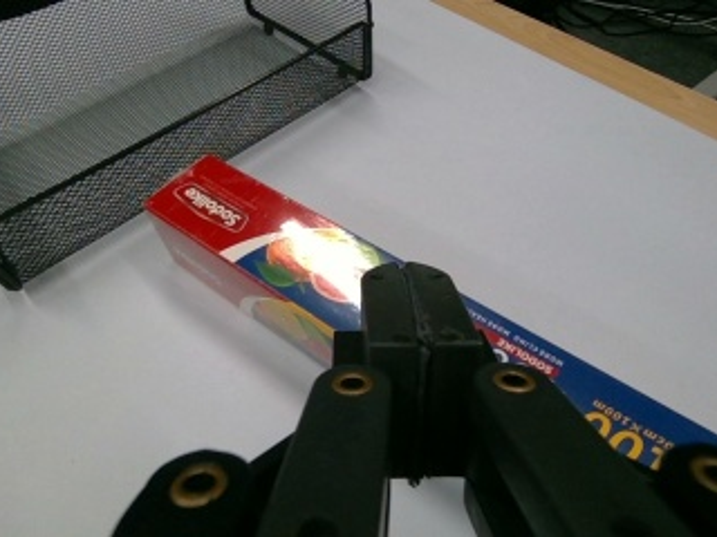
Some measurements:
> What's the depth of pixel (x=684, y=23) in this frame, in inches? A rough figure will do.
64
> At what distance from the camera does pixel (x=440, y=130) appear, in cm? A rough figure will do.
37
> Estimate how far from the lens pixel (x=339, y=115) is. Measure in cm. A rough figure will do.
39
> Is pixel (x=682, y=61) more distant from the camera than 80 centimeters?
yes
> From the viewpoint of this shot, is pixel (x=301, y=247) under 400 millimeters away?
yes
